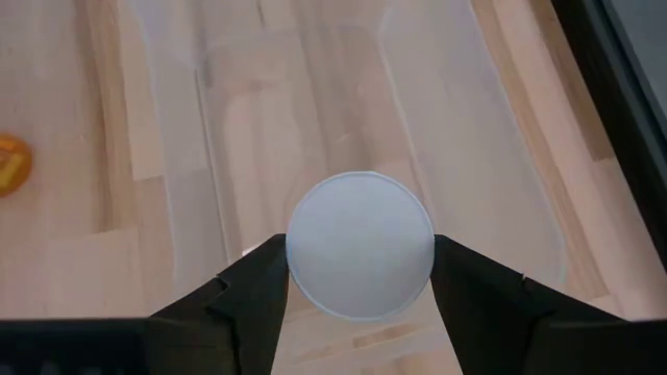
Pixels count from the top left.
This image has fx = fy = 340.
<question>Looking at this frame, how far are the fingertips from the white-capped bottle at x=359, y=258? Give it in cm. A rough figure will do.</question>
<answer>Estimated at 1 cm.</answer>
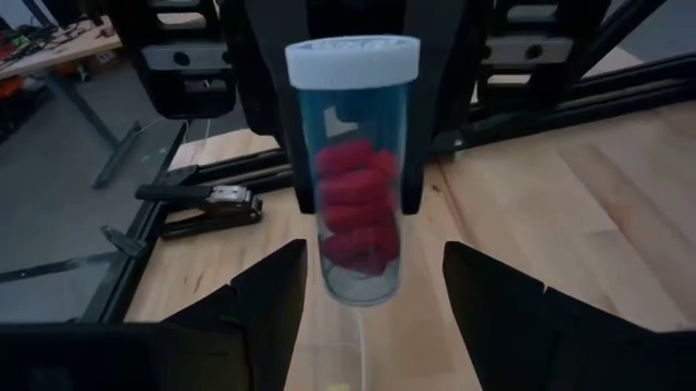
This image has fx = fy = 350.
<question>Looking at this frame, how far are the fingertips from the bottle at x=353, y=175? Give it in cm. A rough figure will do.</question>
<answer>Estimated at 4 cm.</answer>
